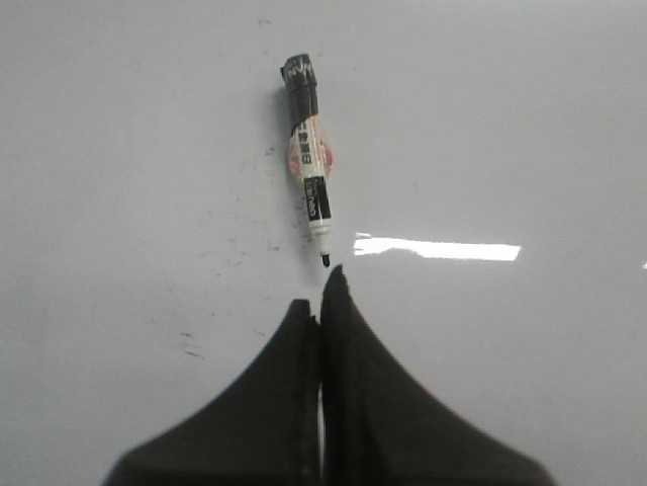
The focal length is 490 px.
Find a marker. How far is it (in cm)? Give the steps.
Position in the image: (308, 154)
Opposite edges: (301, 55), (316, 240)
Size in the image = √((316 − 301)² + (240 − 55)²) = 186 px
Real size ≈ 11.7 cm
Distance from the camera = focal length × real size / size in the image = 490 × 11.7 / 186 = 30.8 cm
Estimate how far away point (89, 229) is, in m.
0.33
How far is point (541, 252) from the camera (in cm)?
33.0
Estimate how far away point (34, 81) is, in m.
0.34
